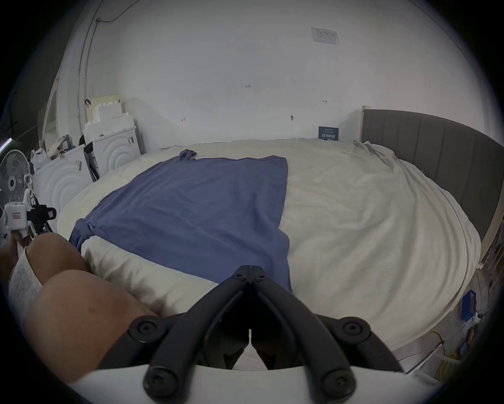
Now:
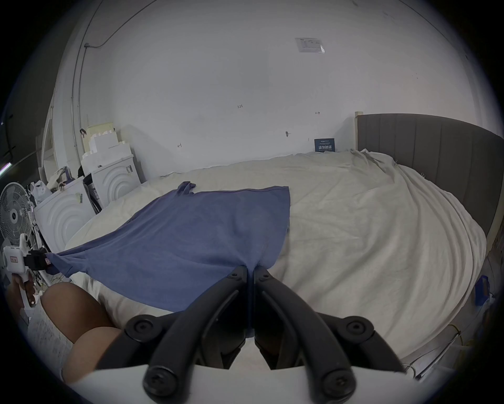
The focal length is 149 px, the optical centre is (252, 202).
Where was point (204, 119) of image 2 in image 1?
[211, 95]
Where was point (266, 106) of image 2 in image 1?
[274, 89]
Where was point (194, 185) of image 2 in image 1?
[196, 153]
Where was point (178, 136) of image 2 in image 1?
[183, 110]
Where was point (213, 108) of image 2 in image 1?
[220, 85]
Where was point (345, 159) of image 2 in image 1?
[347, 147]
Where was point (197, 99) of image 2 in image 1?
[206, 75]
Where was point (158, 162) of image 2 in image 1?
[160, 135]
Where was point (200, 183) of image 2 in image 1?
[202, 153]
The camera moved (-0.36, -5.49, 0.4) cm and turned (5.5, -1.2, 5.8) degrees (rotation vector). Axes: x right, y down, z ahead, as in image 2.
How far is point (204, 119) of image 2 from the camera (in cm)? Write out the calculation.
Same point in image 1: (211, 95)
Lens distortion: too large to triangulate
Depth ≈ 111.4 cm
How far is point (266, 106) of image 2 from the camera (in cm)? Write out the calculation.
Same point in image 1: (274, 89)
Lens distortion: too large to triangulate
Depth ≈ 101.5 cm
